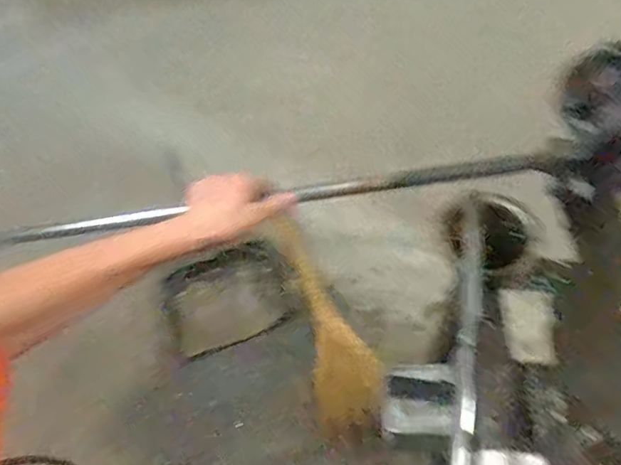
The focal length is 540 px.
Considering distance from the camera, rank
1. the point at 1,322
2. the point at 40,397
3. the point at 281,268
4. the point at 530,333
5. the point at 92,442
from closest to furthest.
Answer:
1. the point at 1,322
2. the point at 40,397
3. the point at 92,442
4. the point at 281,268
5. the point at 530,333

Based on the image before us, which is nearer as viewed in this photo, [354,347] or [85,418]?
[85,418]

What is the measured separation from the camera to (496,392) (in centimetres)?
66.3

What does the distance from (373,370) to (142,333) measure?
310mm

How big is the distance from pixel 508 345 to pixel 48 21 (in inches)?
24.07

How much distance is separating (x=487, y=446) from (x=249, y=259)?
1.139ft

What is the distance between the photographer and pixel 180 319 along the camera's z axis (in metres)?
0.543

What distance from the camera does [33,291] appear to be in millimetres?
422

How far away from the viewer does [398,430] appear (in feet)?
2.239

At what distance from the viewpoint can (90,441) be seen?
0.493 metres

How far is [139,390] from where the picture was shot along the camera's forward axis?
52.4cm

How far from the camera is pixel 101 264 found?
464 millimetres

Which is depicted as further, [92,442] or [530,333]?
[530,333]

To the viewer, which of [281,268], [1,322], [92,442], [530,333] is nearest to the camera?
[1,322]

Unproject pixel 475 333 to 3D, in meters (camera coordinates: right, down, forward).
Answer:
(0.222, 0.137, 0.731)

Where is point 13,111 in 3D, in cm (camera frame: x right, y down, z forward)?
(-33.1, -13.5, 60.7)

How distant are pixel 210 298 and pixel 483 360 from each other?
1.204 ft

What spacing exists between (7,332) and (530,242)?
2.007ft

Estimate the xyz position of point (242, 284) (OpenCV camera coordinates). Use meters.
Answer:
(-0.072, 0.055, 0.579)

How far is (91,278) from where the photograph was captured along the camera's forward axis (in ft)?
1.507

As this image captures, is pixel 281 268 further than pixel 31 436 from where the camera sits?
Yes

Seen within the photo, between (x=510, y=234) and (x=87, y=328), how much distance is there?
53.7 centimetres

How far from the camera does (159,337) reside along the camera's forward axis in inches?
20.85
